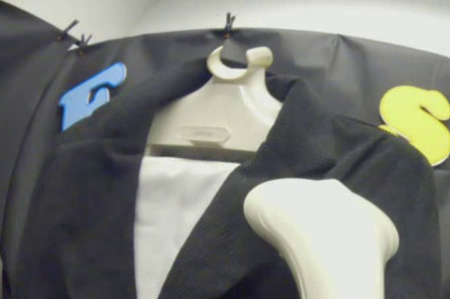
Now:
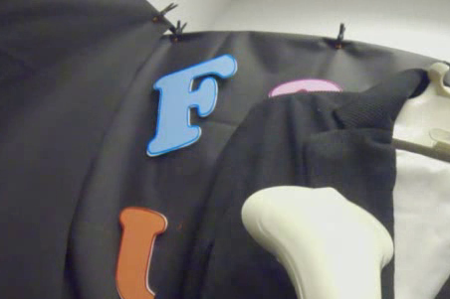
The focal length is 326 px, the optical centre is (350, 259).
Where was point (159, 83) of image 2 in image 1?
[63, 99]
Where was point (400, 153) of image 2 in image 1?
[147, 161]
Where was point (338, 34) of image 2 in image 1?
[226, 24]
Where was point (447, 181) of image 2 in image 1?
[188, 184]
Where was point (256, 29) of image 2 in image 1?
[151, 31]
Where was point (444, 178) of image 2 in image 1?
[184, 181]
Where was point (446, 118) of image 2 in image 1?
[214, 108]
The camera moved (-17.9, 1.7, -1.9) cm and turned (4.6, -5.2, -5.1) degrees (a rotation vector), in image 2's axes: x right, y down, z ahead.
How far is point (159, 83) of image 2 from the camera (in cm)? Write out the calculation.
Same point in image 1: (63, 99)
Lens distortion: too large to triangulate
Depth by eye ≈ 63.3 cm
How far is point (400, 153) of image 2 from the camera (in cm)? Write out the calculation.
Same point in image 1: (147, 161)
Lens distortion: too large to triangulate
Depth by eye ≈ 25.7 cm
